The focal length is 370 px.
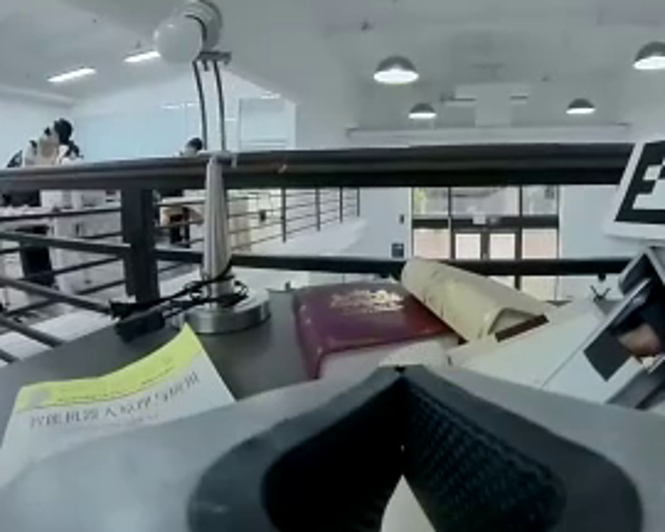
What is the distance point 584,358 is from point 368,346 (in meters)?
0.23

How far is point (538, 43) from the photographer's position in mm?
4154

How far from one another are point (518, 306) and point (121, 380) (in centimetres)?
37.4

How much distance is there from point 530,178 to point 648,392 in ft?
1.91

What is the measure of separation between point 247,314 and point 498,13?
512.3cm

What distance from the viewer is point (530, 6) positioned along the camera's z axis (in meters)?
3.48

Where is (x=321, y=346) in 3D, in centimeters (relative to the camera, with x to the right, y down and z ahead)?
(-1.1, 7.9, 37.2)

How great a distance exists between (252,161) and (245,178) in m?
0.04

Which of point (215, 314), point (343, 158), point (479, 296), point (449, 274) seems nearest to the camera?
point (479, 296)

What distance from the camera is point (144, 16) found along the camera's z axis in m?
2.46

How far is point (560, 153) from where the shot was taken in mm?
576

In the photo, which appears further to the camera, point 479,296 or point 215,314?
point 215,314

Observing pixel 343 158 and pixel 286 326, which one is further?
pixel 343 158

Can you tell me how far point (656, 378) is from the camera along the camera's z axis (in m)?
0.12

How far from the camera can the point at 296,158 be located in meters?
0.74

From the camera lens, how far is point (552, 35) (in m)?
3.95

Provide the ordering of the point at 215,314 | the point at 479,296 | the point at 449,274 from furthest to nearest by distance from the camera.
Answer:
the point at 215,314
the point at 449,274
the point at 479,296

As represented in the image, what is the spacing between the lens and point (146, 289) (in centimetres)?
95.9

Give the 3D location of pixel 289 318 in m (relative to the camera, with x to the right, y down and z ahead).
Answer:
(-0.064, 0.079, 0.565)

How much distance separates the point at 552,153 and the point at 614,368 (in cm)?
58.0

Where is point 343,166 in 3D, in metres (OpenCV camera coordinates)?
(0.019, -0.195, 0.710)

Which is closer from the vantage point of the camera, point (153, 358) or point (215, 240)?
point (153, 358)

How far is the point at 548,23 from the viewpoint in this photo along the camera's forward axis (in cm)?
374.1
